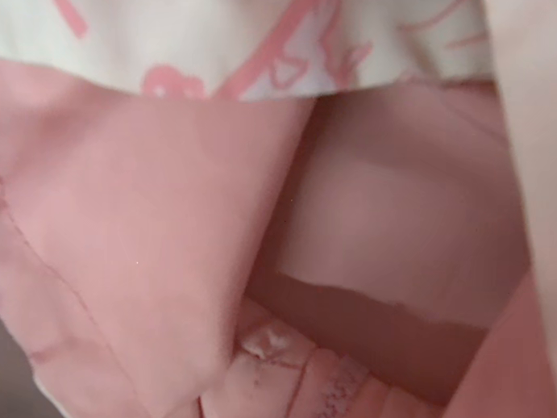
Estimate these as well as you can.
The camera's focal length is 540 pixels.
Q1. is the surface at (13, 100) further away than 60 mm from cam
A1. yes

Q2. How far does the camera sit from the surface at (160, 353)?
A2. 103 mm

Q3. From this vantage point, how far off is the surface at (60, 205)?
A3. 102 mm

Q4. If you measured straight from the surface at (160, 353) to the surface at (326, 189) with a ruler, what would you get?
A4. 45 mm

Q5. Is the separation between the surface at (232, 130) and the camera under 40 mm?
A5. no

Q6. Estimate the camera's range to the surface at (326, 189).
A6. 111 mm

Q7. Determine whether the surface at (441, 302) is positioned at a distance of less than 300 mm from the camera.
A7. yes

